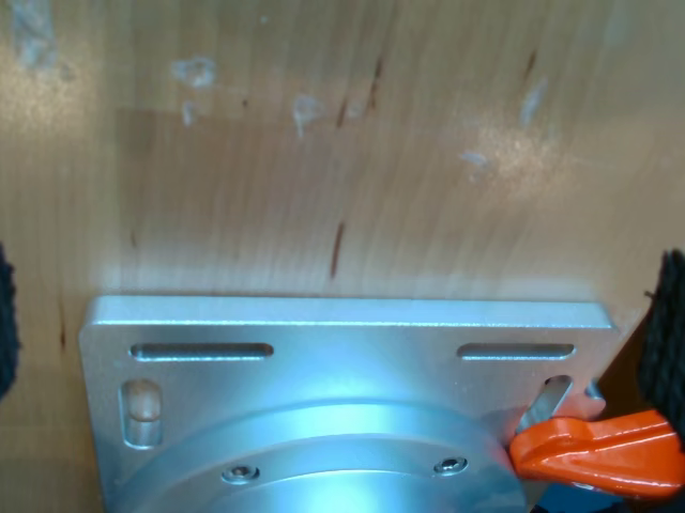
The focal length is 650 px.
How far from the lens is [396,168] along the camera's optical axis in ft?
0.416

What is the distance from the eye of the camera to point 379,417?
0.531 feet

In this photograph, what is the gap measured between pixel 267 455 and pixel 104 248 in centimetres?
6.4

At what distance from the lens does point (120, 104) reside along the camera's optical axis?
0.363 feet

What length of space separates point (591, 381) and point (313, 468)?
7.6cm

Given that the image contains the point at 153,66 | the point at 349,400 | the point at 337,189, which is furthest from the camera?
the point at 349,400

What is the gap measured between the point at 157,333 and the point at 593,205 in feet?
0.317

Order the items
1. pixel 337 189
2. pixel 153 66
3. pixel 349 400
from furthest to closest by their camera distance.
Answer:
pixel 349 400, pixel 337 189, pixel 153 66

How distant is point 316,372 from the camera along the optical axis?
0.154 meters

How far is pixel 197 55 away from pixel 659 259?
0.113 meters

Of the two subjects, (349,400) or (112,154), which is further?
(349,400)

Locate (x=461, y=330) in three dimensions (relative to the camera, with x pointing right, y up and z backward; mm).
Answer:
(26, -18, -151)

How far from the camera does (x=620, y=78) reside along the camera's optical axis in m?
0.120

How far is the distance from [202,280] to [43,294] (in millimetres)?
32

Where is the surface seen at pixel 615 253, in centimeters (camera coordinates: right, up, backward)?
(6.1, 0.0, -15.1)

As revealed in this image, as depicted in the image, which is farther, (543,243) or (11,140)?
(543,243)

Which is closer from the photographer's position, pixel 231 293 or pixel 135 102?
pixel 135 102

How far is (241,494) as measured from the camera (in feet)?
0.542

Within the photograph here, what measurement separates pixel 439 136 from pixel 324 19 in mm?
31

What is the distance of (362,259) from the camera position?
14.1cm

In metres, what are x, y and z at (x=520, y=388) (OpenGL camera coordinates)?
(0.044, -0.035, -0.170)

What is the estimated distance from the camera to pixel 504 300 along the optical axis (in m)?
0.156

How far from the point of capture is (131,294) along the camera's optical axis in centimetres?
13.8
